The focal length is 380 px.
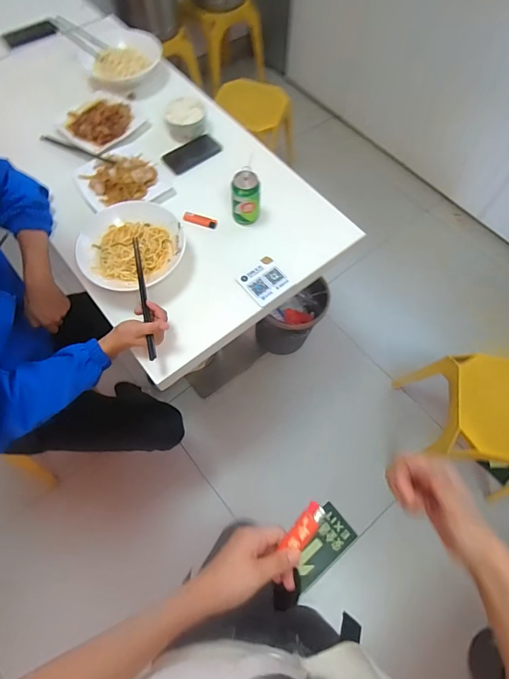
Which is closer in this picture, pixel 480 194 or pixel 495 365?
pixel 495 365

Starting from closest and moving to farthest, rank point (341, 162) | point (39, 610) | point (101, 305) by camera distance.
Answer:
point (101, 305) < point (39, 610) < point (341, 162)

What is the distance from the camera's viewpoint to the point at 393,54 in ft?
6.332

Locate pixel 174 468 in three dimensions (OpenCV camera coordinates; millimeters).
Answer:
(-291, 469, 1388)

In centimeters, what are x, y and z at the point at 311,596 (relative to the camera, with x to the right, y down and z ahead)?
(18.8, 84.8, 126.5)

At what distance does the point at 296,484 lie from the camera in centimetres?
134.0

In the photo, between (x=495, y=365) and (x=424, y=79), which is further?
(x=424, y=79)

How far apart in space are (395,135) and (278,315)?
1390 millimetres

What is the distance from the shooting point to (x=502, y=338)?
6.021ft

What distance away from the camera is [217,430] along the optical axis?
4.684 ft

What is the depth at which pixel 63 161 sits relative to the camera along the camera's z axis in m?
1.054

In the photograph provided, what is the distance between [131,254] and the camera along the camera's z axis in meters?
0.812

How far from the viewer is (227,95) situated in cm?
148.9

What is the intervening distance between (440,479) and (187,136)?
1.035m

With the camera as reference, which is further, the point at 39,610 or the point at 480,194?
the point at 480,194

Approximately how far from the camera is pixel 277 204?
942 millimetres

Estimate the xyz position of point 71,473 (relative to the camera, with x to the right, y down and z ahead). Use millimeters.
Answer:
(-668, 490, 1397)

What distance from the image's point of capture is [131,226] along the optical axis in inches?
33.83

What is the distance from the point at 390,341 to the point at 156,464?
1524 mm

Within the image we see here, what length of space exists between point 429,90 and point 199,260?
1.757 metres

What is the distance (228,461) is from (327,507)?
379 millimetres

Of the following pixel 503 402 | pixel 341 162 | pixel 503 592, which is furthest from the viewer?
pixel 341 162

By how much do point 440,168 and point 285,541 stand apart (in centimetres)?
206.7
